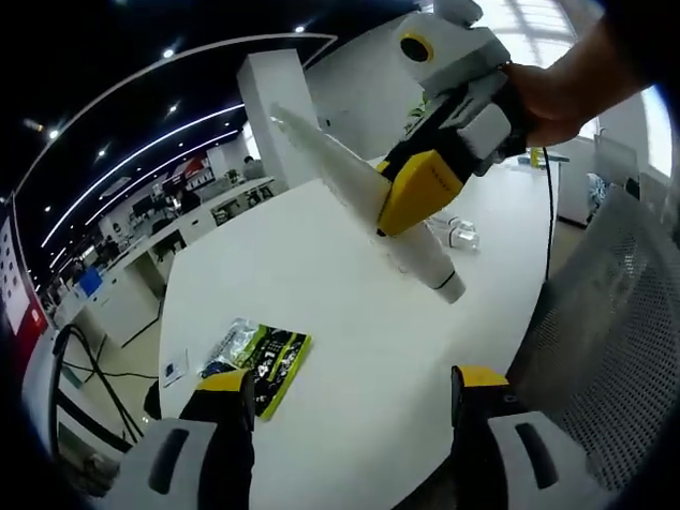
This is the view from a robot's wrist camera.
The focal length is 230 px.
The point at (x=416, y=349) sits 21 cm from the camera.
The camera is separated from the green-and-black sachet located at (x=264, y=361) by 24 cm.
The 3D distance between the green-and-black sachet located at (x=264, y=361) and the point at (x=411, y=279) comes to 22 cm.
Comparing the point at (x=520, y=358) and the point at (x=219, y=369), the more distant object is the point at (x=219, y=369).
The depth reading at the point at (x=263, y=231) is 67 cm.
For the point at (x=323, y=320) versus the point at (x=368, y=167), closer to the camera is the point at (x=368, y=167).
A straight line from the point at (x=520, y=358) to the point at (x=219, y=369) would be 36 cm long.
